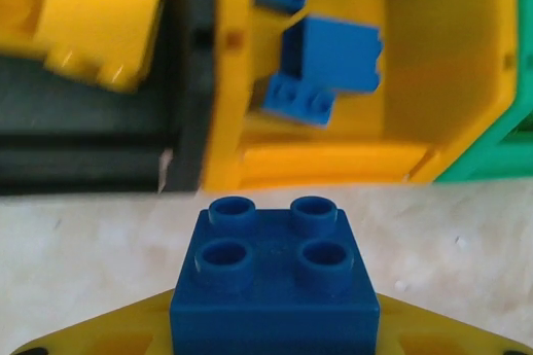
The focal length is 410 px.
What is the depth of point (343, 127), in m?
0.23
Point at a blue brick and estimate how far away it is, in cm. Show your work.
Location: (333, 55)
Opposite edges: (282, 47), (375, 61)
Size in pixels = √((375 − 282)² + (61 − 47)²) = 94 px
True size ≈ 4.6 cm
Distance from the camera = focal length × true size / size in pixels = 410 × 4.6 / 94 = 20.1 cm
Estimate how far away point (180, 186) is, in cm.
16.6
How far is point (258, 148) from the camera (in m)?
0.16
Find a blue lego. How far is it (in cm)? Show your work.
Location: (276, 312)
Opposite edges: (172, 300), (377, 300)
Size in pixels = 377 − 172 = 205 px
True size ≈ 3.3 cm
Distance from the camera = focal length × true size / size in pixels = 410 × 3.3 / 205 = 6.6 cm
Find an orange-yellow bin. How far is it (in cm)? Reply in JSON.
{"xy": [448, 28], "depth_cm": 18.5}
